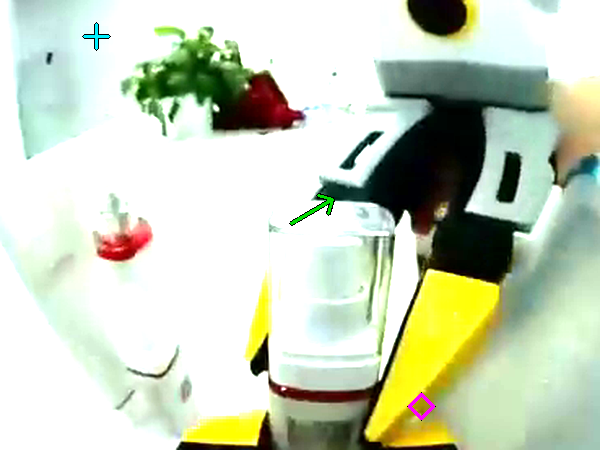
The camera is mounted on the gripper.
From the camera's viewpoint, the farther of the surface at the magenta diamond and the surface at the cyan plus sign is the surface at the cyan plus sign.
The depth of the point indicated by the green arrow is 122 millimeters.
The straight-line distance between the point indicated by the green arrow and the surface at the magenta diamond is 76 millimeters.
